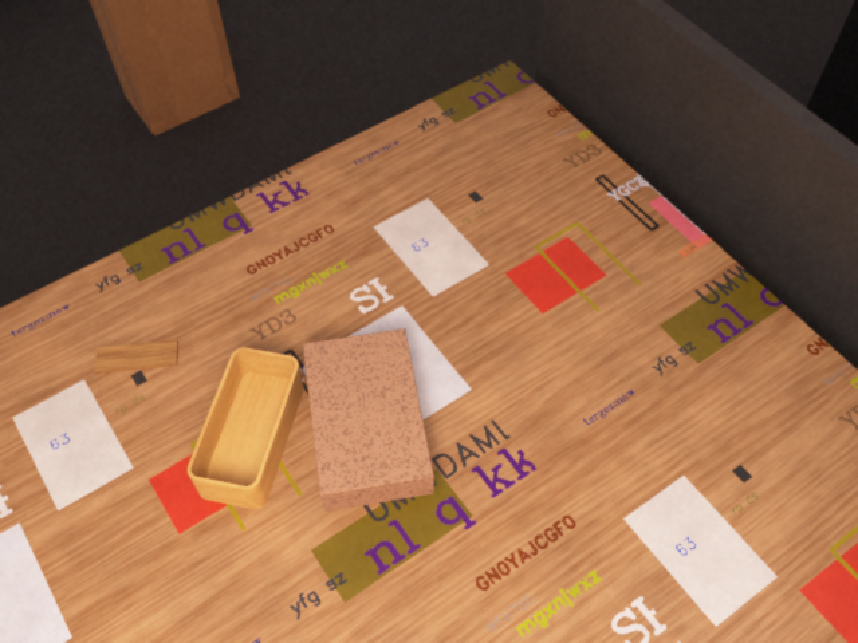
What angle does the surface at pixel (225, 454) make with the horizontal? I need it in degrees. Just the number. 0
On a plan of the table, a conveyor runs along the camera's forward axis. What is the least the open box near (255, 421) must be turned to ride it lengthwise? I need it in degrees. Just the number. 13
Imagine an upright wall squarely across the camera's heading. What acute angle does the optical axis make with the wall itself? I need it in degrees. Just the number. 34
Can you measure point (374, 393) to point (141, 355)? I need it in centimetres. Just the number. 21.6
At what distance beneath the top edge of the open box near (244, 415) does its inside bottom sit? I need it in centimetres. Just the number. 3.6
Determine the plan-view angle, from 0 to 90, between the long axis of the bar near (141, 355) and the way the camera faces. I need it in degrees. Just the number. 84
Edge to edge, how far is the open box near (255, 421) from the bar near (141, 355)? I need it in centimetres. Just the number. 5.7
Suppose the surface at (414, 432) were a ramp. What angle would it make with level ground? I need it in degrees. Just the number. 0
